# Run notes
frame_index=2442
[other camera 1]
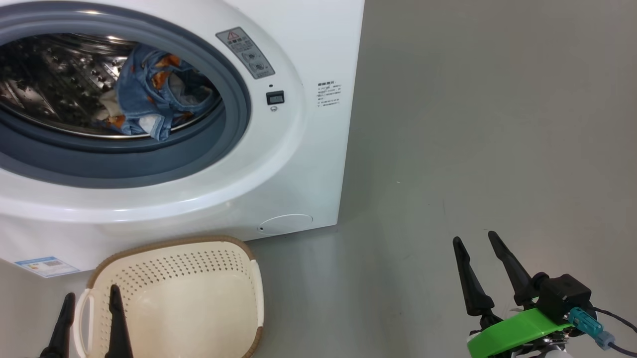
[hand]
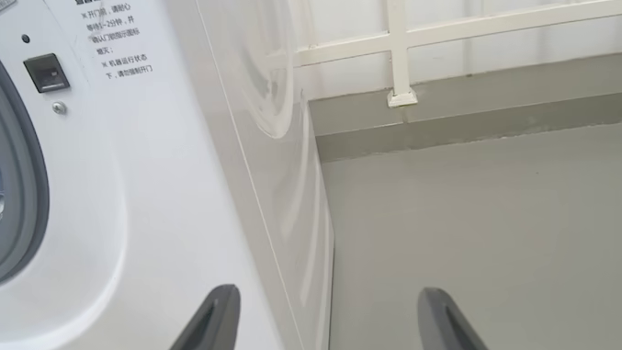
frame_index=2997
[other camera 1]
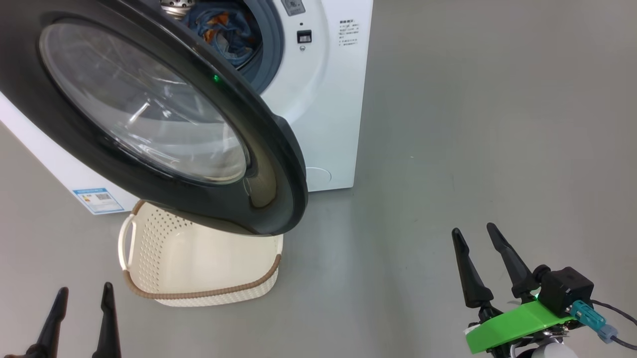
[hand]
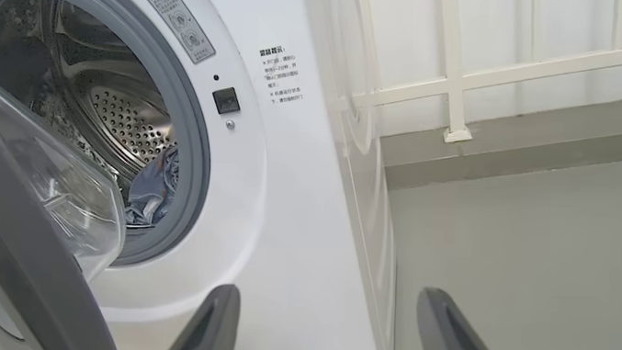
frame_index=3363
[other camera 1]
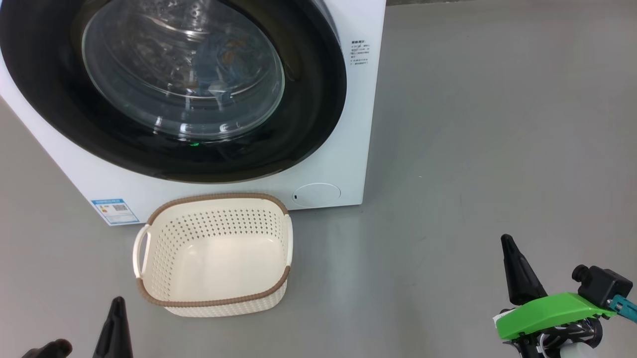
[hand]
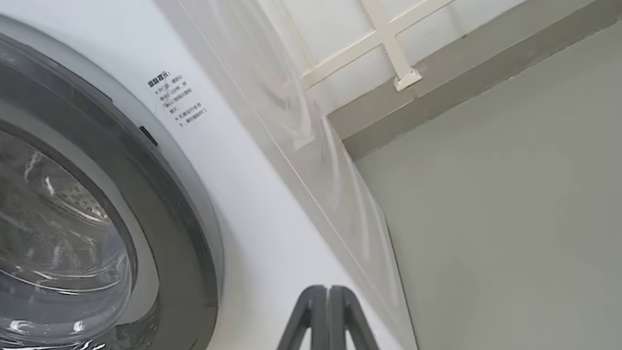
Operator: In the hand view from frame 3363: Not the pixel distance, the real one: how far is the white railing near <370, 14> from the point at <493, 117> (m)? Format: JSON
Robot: {"estimate_m": 0.360}
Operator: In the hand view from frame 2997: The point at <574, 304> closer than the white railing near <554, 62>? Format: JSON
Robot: {"estimate": true}
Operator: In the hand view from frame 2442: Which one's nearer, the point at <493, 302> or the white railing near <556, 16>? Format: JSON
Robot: {"estimate": "point at <493, 302>"}
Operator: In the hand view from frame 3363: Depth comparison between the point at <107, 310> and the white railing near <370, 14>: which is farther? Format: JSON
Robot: {"estimate": "white railing near <370, 14>"}
